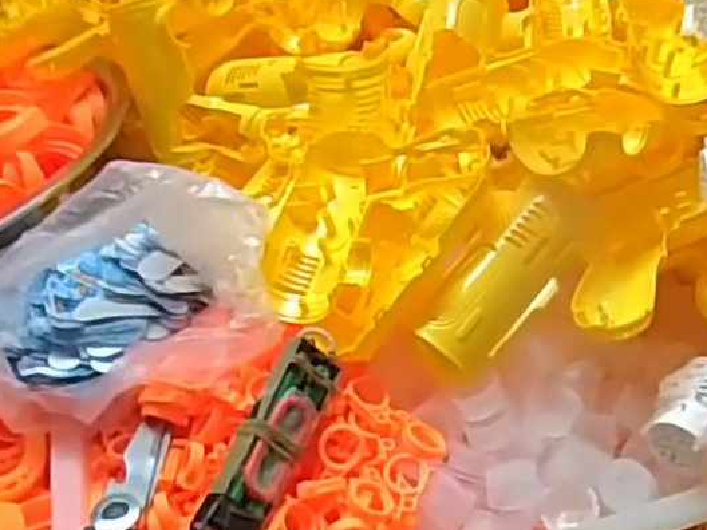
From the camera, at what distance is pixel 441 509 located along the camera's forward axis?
0.456 metres

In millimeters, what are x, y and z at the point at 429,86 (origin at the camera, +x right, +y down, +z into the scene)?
(48, -113, 563)

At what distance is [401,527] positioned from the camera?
440mm

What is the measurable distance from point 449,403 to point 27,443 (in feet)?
0.770

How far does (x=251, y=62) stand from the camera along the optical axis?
0.657 metres

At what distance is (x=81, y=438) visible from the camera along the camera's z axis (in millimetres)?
508

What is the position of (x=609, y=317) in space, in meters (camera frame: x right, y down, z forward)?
(0.135, 0.028, 0.460)

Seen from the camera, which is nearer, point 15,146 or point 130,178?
point 130,178

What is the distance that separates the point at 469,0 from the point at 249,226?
0.257 metres

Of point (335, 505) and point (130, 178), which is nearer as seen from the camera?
point (335, 505)

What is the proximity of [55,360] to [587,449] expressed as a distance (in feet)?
0.959

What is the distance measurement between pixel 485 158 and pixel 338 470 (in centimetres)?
19.7

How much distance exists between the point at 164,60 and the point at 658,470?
0.440m

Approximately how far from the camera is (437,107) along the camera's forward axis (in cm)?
56.9

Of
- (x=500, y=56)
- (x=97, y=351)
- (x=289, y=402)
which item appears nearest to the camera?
(x=289, y=402)

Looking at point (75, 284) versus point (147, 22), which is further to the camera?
point (147, 22)

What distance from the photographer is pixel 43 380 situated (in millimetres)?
495

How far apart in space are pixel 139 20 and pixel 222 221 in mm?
218

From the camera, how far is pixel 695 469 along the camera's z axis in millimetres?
431

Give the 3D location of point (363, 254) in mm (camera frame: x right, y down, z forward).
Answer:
(6, -6, 495)

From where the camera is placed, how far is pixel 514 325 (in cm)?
47.6

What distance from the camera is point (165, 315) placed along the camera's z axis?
523 millimetres

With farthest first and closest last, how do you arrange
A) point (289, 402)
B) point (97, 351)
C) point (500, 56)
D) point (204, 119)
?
point (204, 119) > point (500, 56) > point (97, 351) > point (289, 402)
